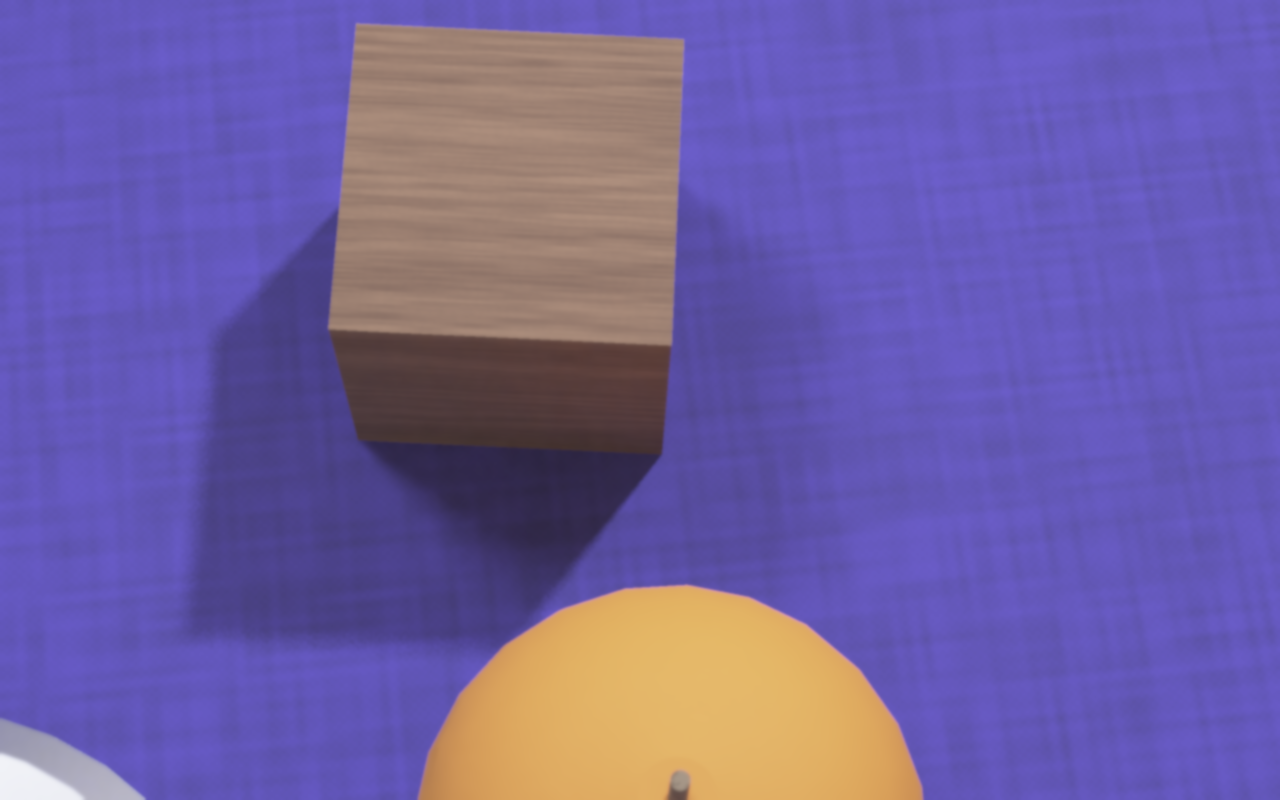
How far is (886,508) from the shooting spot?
38.9cm

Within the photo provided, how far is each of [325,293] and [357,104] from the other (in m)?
0.05

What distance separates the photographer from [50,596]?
15.02 inches

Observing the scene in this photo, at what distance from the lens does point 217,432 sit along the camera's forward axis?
0.39m

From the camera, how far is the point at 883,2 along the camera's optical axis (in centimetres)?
41.8

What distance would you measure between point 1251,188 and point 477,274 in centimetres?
13.5

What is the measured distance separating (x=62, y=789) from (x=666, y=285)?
0.401 feet

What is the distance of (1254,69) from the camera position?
415mm

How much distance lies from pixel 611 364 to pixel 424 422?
4.0 centimetres

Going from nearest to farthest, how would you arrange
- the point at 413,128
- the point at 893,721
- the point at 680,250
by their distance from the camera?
the point at 893,721, the point at 413,128, the point at 680,250

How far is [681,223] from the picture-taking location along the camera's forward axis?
404 millimetres

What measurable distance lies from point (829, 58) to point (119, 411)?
12.8 centimetres

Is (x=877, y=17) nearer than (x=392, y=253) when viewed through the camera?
No

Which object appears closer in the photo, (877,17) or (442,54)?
(442,54)

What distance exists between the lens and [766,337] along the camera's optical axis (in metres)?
0.40

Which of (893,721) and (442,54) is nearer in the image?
(893,721)

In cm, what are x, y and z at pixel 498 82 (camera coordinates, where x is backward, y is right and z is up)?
(-36.0, -2.0, 4.5)

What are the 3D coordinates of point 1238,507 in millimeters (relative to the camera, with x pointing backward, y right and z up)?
(-390, 92, -17)

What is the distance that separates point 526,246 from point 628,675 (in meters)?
0.07

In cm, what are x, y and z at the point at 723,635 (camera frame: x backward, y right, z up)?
(-32.4, 1.1, -3.0)

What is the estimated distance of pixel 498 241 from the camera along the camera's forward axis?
0.35 meters

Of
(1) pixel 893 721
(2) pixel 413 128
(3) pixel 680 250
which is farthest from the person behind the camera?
(3) pixel 680 250

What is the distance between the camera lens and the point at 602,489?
0.39m
